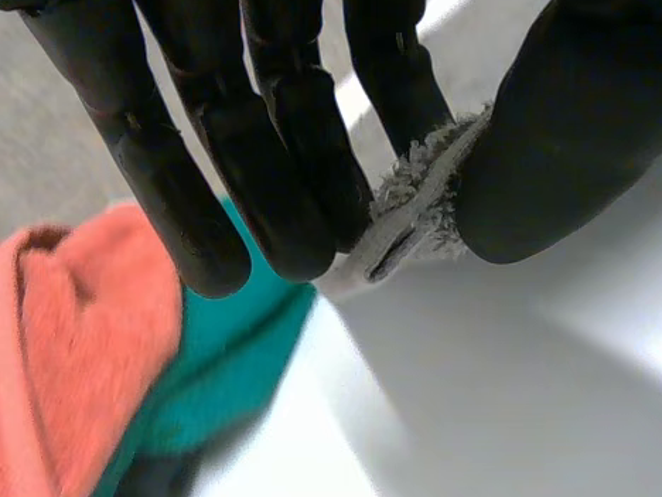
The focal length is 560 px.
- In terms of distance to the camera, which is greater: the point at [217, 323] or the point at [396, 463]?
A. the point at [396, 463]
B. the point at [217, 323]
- B
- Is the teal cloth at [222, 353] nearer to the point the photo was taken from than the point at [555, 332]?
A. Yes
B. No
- B
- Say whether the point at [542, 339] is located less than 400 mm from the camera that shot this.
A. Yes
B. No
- A
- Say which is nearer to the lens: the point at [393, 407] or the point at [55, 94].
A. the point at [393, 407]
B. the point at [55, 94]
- A
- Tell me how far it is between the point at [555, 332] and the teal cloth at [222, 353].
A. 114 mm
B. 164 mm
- B
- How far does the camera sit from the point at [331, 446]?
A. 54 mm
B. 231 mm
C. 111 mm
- B
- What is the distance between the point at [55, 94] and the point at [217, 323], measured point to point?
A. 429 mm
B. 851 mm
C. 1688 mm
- A
